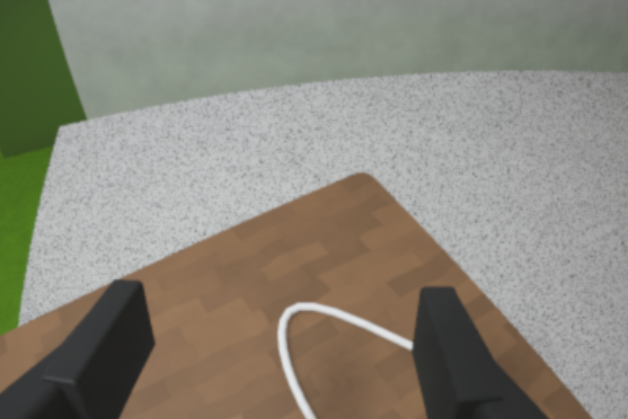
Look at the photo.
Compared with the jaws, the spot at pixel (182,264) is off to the left.
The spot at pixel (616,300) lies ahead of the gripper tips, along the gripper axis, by 20.3 cm.
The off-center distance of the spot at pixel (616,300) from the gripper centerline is 27.8 cm right.
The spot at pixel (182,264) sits 36.6 cm from the camera.
